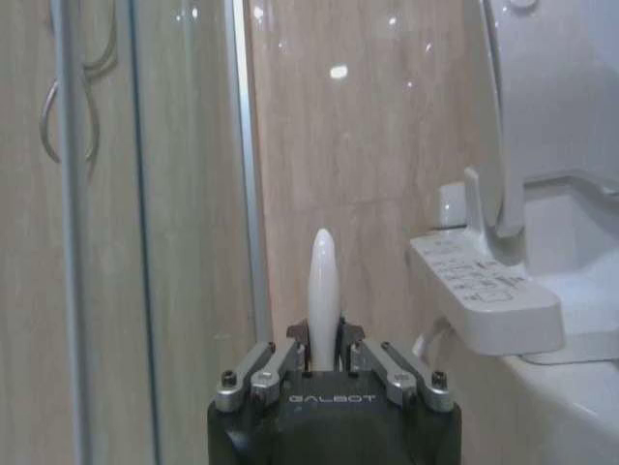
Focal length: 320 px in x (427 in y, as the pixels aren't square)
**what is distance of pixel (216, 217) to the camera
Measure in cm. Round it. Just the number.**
70

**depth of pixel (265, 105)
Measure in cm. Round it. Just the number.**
80

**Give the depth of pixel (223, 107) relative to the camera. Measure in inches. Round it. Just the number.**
29

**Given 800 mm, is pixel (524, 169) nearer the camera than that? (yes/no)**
Yes.

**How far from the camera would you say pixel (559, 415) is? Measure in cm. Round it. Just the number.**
26

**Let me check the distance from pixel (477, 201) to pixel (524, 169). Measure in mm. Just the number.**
84

